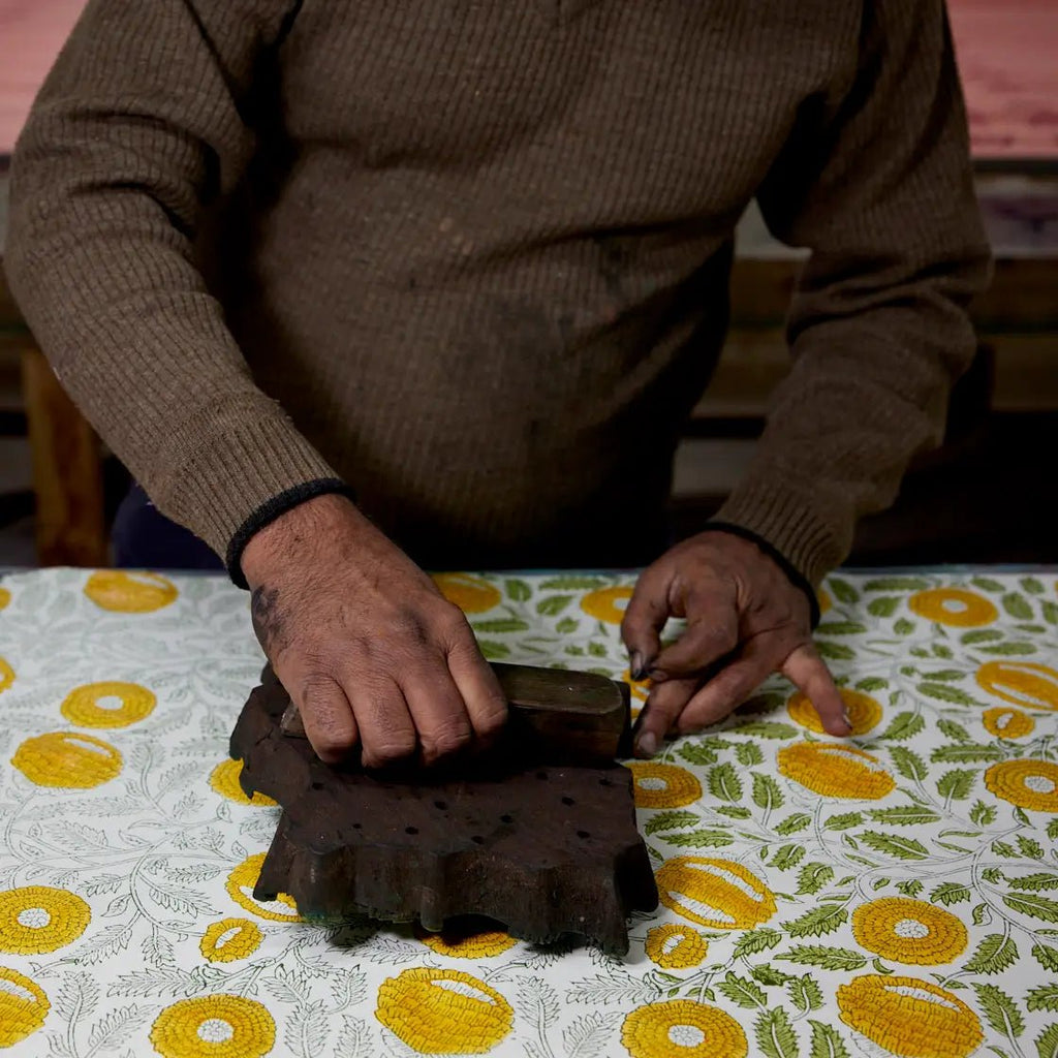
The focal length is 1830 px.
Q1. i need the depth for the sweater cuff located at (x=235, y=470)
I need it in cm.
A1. That's 97.1 cm.

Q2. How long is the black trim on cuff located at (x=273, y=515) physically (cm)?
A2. About 7.3 cm, I think.

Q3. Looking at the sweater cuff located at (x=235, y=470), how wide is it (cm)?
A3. About 8.9 cm, judging by the image.

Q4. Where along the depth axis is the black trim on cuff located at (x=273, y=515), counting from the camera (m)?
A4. Estimated at 0.965 m.

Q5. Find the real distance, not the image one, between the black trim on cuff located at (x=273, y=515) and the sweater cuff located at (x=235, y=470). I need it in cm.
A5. About 3.2 cm.

